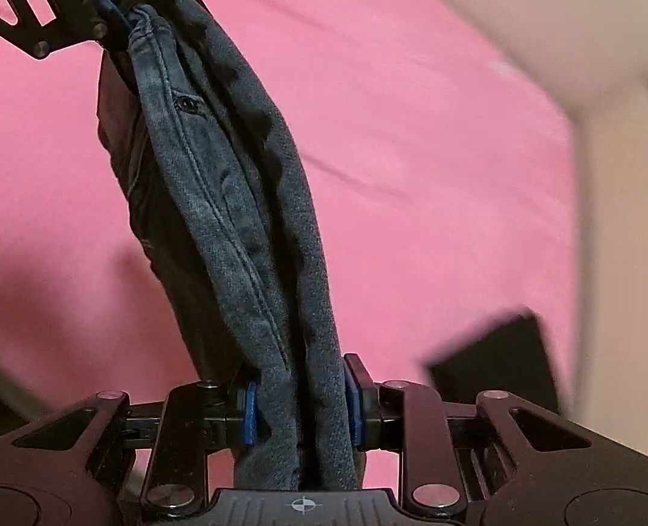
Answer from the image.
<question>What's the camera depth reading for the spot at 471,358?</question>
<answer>The spot at 471,358 sits about 65.5 cm away.</answer>
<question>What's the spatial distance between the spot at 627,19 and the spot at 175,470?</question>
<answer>roughly 162.0 cm</answer>
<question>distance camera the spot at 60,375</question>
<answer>Somewhere near 43.1 cm.</answer>
